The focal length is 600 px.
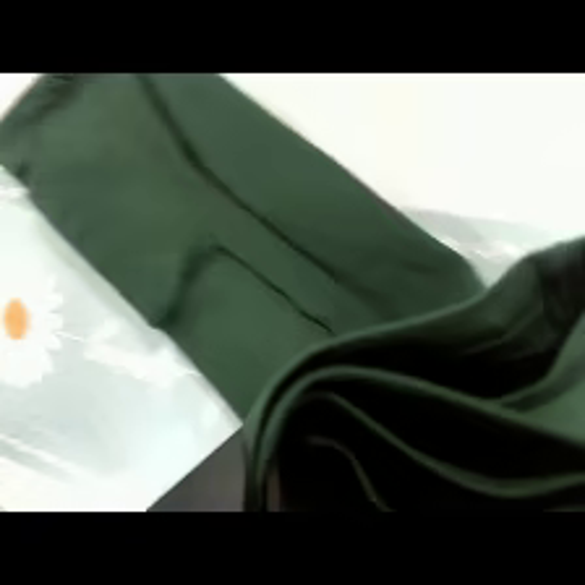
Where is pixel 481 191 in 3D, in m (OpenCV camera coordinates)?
(0.132, -0.077, 0.346)

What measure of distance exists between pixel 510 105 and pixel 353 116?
0.306 feet

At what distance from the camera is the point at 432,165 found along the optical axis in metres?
0.360

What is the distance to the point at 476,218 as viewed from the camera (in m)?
0.348

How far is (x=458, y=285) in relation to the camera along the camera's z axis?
13.88 inches

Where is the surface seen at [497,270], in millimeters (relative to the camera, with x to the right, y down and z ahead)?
(138, -31, 341)

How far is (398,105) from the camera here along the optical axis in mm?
369

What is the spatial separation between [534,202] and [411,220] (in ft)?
0.224

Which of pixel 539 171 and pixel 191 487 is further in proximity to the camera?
pixel 539 171

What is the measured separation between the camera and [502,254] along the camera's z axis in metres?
0.340

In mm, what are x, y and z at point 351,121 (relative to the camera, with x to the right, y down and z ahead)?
(63, -131, 385)

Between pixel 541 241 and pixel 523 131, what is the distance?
62 mm

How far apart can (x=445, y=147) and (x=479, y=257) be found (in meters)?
0.069

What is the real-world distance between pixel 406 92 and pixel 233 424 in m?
0.247

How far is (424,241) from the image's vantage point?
1.187 ft

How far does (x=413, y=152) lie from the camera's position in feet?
1.199

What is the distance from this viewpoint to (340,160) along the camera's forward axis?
0.390 m

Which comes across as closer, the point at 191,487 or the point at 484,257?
the point at 191,487

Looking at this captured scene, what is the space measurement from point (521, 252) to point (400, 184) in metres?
0.083

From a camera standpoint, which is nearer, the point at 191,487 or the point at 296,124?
the point at 191,487

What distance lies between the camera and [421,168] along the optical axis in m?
0.364
